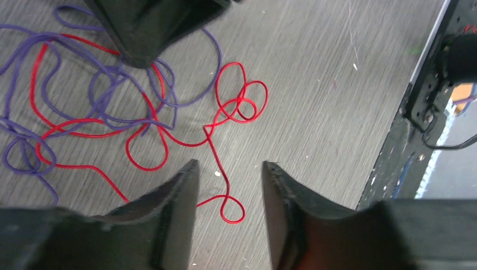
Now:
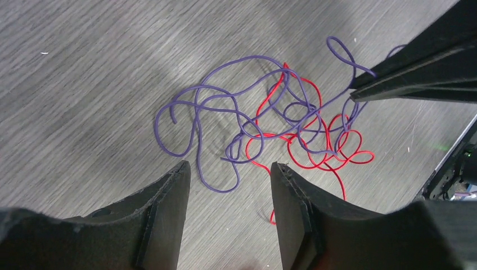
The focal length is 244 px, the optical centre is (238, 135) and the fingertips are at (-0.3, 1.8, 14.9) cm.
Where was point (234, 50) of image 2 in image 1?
out of view
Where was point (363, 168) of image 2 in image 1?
[290, 109]
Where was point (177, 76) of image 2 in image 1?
out of view
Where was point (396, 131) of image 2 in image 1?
[323, 48]
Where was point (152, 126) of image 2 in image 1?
out of view
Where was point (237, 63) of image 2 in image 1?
out of view
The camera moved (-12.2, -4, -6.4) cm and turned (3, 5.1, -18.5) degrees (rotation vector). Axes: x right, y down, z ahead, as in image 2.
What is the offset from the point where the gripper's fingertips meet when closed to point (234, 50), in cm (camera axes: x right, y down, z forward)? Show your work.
Match in image 1: out of view, so can't triangulate
Estimated depth ≈ 18.4 cm
Right of the camera = (x - centre x) * depth / focal length = (234 - 238) * 18.4 / 244 = -0.3 cm
Down from the camera = (y - centre y) * depth / focal length = (50 - 135) * 18.4 / 244 = -6.4 cm
Offset = (right, down, depth) - fingertips = (-0.3, -6.4, 18.4) - (-0.3, 1.8, 14.9) = (0.0, -8.2, 3.5) cm
Would closing now pinch that exact spot? no
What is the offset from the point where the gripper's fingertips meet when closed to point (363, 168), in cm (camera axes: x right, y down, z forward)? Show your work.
Match in image 1: (290, 109)
Lens distortion: small
Corrected for the turn = (290, 109) rotated by (-3, -5.1, 18.5) degrees = (271, 136)
Disparity in x = 271 - 363 = -92 px
Pixels from centre = 271 - 238 = 33 px
Depth = (focal length * move right - pixels from centre * move ahead) / disparity = (244 * (-12.2) - 33 * (-6.4)) / (-92) = (-2976.8 - (-211.2)) / (-92) = -2765.6 / (-92) = 30.1 cm
Right of the camera = (x - centre x) * depth / focal length = (363 - 238) * 30.1 / 244 = 15.4 cm
Down from the camera = (y - centre y) * depth / focal length = (168 - 135) * 30.1 / 244 = 4.1 cm
Offset = (right, down, depth) - fingertips = (15.4, 4.1, 30.1) - (-0.3, 1.8, 14.9) = (15.7, 2.3, 15.2) cm
Would closing now pinch that exact spot? no
